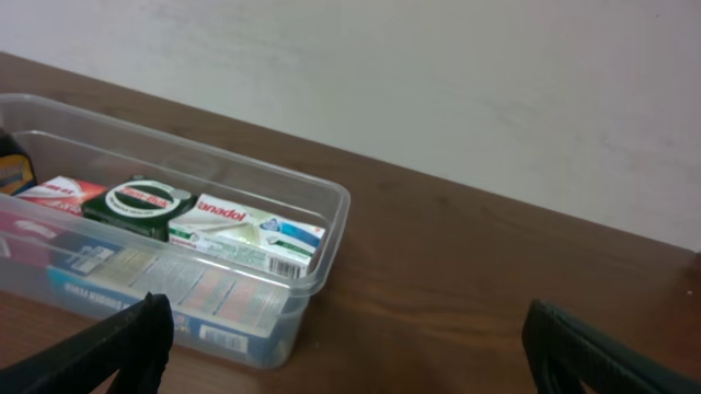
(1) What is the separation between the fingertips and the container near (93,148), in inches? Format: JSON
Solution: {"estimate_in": 13.2}
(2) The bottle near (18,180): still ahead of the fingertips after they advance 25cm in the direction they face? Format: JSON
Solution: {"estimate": false}
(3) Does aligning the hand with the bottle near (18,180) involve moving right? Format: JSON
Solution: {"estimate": false}
